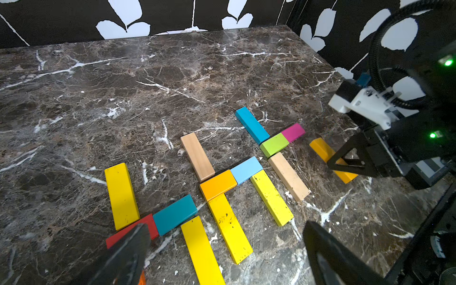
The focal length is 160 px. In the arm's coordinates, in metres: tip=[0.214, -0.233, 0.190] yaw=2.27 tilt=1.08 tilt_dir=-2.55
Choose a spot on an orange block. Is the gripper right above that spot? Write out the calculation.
Orange block: at (218, 184)
Where the gripper would land: (202, 243)
Error right in the picture ≈ 0.023 m
Error up in the picture ≈ 0.080 m
Picture right, in the arm's axes = (cos(yaw), sin(yaw)) = (cos(2.27), sin(2.27)) = (-0.644, 0.765)
Picture up, in the arm's axes = (-sin(yaw), cos(yaw)) = (-0.765, -0.644)
Move = error right * picture right + error up * picture up = 0.023 * (-0.644, 0.765) + 0.080 * (-0.765, -0.644) = (-0.076, -0.034) m
New position = tip + move = (0.214, -0.233) + (-0.076, -0.034) = (0.138, -0.267) m
Length of the move = sqrt((-0.076)^2 + (-0.034)^2) = 0.083 m
Lined up (within 0.02 m)? 0.083 >= 0.02, so no
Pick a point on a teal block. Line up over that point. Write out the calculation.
Teal block: at (175, 213)
Where the gripper would land: (202, 243)
Error right in the picture ≈ -0.042 m
Error up in the picture ≈ 0.035 m
Picture right, in the arm's axes = (cos(yaw), sin(yaw)) = (cos(2.27), sin(2.27)) = (-0.644, 0.765)
Picture up, in the arm's axes = (-sin(yaw), cos(yaw)) = (-0.765, -0.644)
Move = error right * picture right + error up * picture up = -0.042 * (-0.644, 0.765) + 0.035 * (-0.765, -0.644) = (0.000, -0.055) m
New position = tip + move = (0.214, -0.233) + (0.000, -0.055) = (0.214, -0.288) m
Length of the move = sqrt(0.000^2 + (-0.055)^2) = 0.055 m
Lined up already (within 0.02 m)? 0.055 >= 0.02, so no
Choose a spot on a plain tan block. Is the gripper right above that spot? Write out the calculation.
Plain tan block: at (197, 156)
Where the gripper would land: (202, 243)
Error right in the picture ≈ -0.017 m
Error up in the picture ≈ 0.128 m
Picture right, in the arm's axes = (cos(yaw), sin(yaw)) = (cos(2.27), sin(2.27)) = (-0.644, 0.765)
Picture up, in the arm's axes = (-sin(yaw), cos(yaw)) = (-0.765, -0.644)
Move = error right * picture right + error up * picture up = -0.017 * (-0.644, 0.765) + 0.128 * (-0.765, -0.644) = (-0.087, -0.095) m
New position = tip + move = (0.214, -0.233) + (-0.087, -0.095) = (0.127, -0.328) m
Length of the move = sqrt((-0.087)^2 + (-0.095)^2) = 0.129 m
Lined up (within 0.02 m)? 0.129 >= 0.02, so no
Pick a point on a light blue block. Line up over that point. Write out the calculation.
Light blue block: at (246, 170)
Where the gripper would land: (202, 243)
Error right in the picture ≈ 0.076 m
Error up in the picture ≈ 0.110 m
Picture right, in the arm's axes = (cos(yaw), sin(yaw)) = (cos(2.27), sin(2.27)) = (-0.644, 0.765)
Picture up, in the arm's axes = (-sin(yaw), cos(yaw)) = (-0.765, -0.644)
Move = error right * picture right + error up * picture up = 0.076 * (-0.644, 0.765) + 0.110 * (-0.765, -0.644) = (-0.133, -0.013) m
New position = tip + move = (0.214, -0.233) + (-0.133, -0.013) = (0.081, -0.246) m
Length of the move = sqrt((-0.133)^2 + (-0.013)^2) = 0.134 m
Lined up already (within 0.02 m)? 0.134 >= 0.02, so no
